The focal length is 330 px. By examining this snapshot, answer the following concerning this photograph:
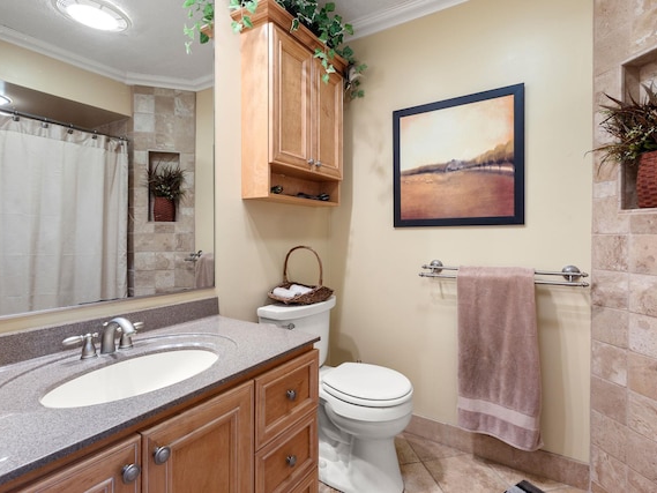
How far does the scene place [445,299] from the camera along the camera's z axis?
1859 mm

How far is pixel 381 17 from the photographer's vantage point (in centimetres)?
198

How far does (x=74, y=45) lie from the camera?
1117 mm

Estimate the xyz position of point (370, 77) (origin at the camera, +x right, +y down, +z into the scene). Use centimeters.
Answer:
(27, -107, 209)

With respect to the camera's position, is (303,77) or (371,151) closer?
(303,77)

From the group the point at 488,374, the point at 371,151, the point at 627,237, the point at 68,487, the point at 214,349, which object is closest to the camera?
the point at 68,487

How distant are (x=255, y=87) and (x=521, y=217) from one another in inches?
57.1

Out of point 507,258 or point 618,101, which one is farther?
point 507,258

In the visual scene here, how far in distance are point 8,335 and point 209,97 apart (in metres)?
1.14

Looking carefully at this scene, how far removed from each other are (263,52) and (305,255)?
3.68 ft

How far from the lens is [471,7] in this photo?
1753 millimetres

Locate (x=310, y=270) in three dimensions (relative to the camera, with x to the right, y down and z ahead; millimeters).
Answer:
(-116, 158, 2154)

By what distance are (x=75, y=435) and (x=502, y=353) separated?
1653mm

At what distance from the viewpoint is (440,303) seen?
187 cm

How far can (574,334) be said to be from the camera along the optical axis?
60.1 inches

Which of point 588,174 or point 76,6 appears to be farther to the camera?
point 588,174

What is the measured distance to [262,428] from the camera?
991mm

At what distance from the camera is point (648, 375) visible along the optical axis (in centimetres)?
123

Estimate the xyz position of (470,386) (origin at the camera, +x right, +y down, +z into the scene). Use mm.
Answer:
(736, 721, 1680)

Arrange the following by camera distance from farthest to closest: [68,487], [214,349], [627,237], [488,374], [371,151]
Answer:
[371,151] → [488,374] → [627,237] → [214,349] → [68,487]

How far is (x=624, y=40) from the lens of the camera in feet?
4.37

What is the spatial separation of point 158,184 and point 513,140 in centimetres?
166

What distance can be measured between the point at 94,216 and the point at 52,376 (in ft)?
1.73
